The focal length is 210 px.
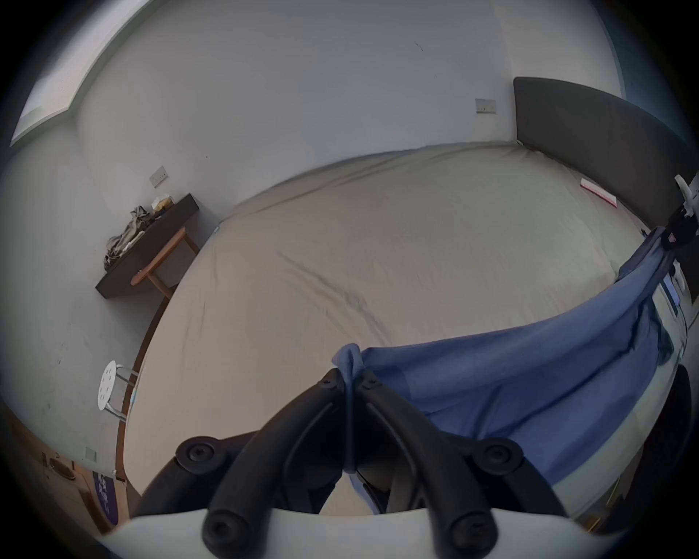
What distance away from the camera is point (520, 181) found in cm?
54.1

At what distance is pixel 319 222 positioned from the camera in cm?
63.1

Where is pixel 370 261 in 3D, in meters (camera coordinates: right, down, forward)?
(0.044, -0.040, 0.444)

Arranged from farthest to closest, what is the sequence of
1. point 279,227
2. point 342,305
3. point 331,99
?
point 331,99 > point 279,227 > point 342,305

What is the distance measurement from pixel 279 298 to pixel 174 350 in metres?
0.365

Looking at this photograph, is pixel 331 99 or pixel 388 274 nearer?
pixel 388 274

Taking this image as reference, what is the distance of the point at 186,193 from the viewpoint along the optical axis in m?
1.052

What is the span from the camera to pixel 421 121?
0.922 meters

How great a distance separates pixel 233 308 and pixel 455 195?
2.322 feet

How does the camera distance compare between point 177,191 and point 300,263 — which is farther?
point 177,191

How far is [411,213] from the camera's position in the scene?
1.764 feet

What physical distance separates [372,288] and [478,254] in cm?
23.6

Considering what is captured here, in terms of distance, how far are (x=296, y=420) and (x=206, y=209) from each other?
158.2 centimetres

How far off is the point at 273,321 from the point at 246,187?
1.110 meters

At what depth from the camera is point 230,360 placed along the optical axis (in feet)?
1.163

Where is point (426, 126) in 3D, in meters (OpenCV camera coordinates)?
(0.454, -0.906, 0.946)

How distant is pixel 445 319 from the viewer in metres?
0.304

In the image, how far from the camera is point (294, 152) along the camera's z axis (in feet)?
3.341

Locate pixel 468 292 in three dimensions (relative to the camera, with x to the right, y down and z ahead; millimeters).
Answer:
(208, 22, 324)

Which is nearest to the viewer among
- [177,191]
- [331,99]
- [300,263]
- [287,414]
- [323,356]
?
[287,414]

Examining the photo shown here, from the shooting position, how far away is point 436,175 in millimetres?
683

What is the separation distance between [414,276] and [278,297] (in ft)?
0.957

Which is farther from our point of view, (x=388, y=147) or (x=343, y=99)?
(x=388, y=147)
